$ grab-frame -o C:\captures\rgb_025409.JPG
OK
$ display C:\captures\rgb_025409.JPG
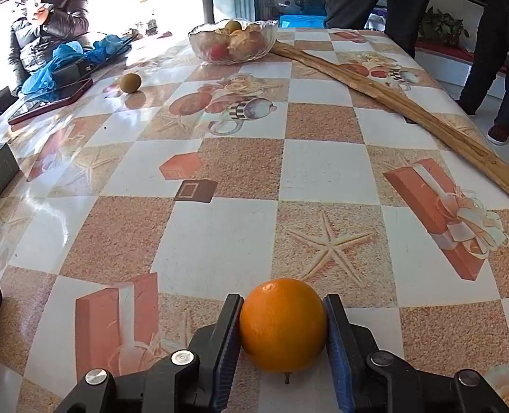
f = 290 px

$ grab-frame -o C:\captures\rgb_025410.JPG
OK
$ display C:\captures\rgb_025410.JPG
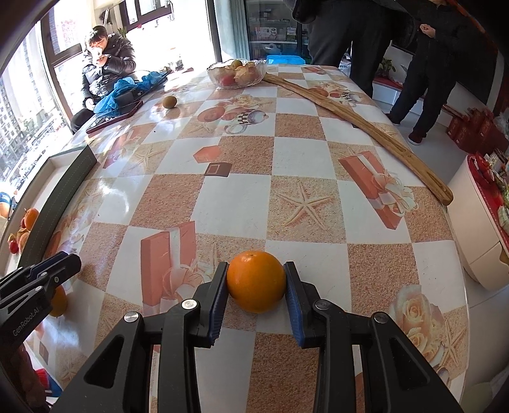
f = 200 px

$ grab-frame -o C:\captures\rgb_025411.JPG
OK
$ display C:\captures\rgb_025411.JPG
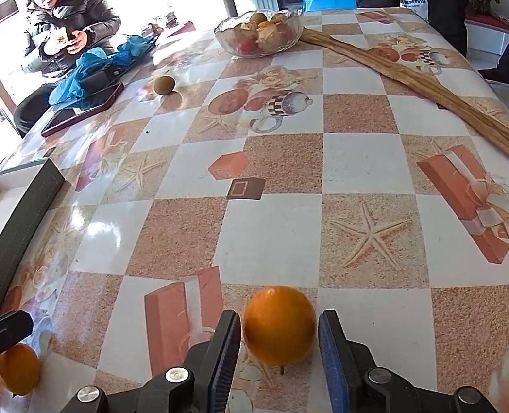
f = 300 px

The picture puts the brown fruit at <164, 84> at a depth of 0.35m.
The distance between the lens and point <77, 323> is 0.17m.
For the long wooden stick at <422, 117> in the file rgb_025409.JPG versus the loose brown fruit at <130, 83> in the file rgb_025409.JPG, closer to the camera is the long wooden stick.
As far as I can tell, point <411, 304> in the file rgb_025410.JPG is 0.10m from the camera.
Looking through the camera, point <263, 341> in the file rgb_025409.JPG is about 0.09m away.
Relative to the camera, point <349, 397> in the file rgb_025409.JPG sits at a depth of 0.06m.
